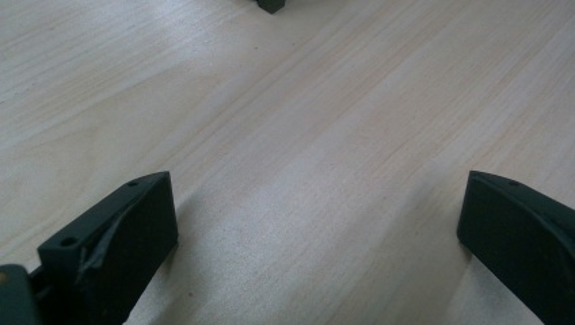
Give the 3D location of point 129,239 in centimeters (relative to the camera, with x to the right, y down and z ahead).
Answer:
(-3.8, 1.8, 7.0)

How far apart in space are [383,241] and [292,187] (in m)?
0.04

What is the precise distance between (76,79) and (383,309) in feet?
0.57

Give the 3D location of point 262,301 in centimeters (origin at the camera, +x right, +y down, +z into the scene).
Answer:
(-0.9, 4.9, 10.3)

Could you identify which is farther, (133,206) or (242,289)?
(242,289)

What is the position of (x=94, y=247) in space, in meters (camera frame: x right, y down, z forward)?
(-0.042, 0.018, 0.063)

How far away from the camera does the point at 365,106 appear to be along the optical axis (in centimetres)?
13.5

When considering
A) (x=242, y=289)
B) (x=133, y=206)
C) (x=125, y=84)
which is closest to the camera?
(x=133, y=206)

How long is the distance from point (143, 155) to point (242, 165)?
0.143 ft

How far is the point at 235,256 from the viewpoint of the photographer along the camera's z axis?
4.34 inches

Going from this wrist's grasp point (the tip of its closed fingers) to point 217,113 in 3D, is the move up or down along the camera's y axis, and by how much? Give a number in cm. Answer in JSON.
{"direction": "up", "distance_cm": 3.0}

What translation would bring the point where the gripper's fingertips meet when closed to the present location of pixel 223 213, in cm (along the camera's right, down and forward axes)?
(-3.5, 1.2, 0.2)

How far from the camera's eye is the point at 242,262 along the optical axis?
0.358ft

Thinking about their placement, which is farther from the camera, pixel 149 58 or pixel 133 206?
pixel 149 58

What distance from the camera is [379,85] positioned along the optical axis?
140mm

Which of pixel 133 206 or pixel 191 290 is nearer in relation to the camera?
pixel 133 206

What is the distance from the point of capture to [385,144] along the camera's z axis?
0.13 metres

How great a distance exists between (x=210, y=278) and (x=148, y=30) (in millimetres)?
138

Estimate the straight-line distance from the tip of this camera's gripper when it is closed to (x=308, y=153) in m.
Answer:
0.02

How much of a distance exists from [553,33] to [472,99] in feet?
0.23

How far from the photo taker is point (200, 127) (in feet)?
0.43

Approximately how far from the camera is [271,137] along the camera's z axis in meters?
0.13

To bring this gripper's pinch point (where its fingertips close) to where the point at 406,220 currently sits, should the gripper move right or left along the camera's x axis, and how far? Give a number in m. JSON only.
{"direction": "right", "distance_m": 0.036}

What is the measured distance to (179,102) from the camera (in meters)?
0.14

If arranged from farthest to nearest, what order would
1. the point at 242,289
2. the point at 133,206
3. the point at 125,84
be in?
the point at 125,84 → the point at 242,289 → the point at 133,206

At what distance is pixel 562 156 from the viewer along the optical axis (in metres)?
0.12

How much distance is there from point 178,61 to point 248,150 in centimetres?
6.6
